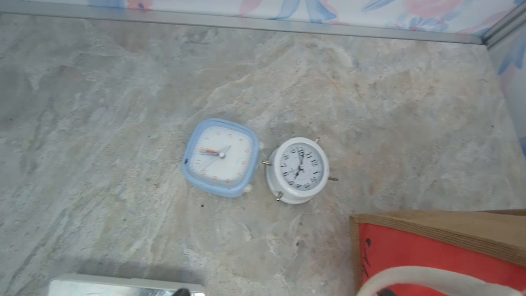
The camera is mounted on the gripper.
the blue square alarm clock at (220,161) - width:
9 cm
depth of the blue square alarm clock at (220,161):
31 cm
